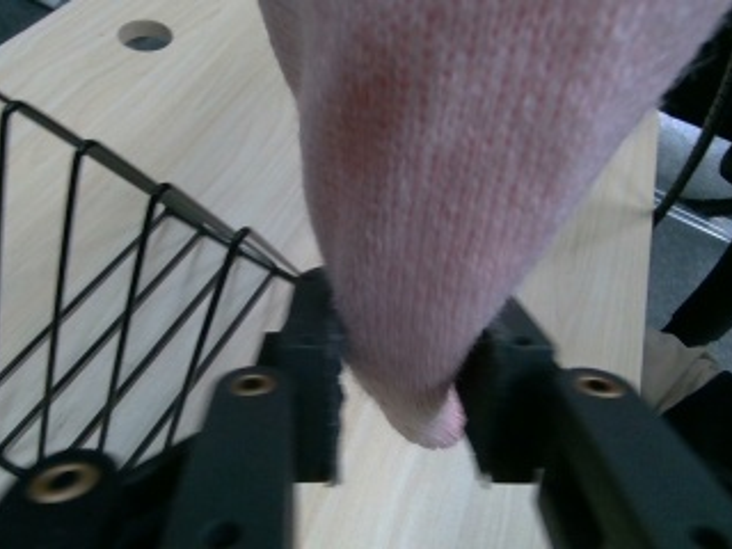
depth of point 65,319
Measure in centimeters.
31.2 cm
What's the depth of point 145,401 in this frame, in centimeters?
29.9 cm
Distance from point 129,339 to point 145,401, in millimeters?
43 mm
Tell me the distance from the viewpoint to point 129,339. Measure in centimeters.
31.6 cm
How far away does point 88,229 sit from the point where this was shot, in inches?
13.8 in
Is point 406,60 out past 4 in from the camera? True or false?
false
